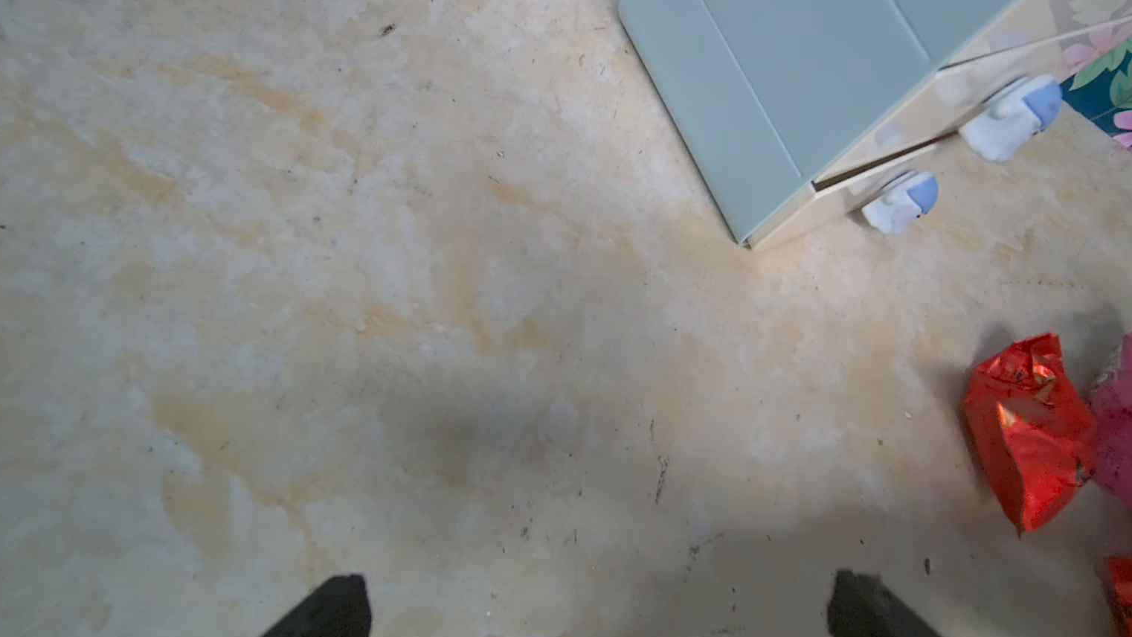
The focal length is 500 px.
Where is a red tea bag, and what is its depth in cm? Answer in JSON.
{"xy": [1031, 421], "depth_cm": 21.0}
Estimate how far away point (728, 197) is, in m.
0.226
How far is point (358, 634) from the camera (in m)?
0.094
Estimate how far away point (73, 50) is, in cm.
17.6
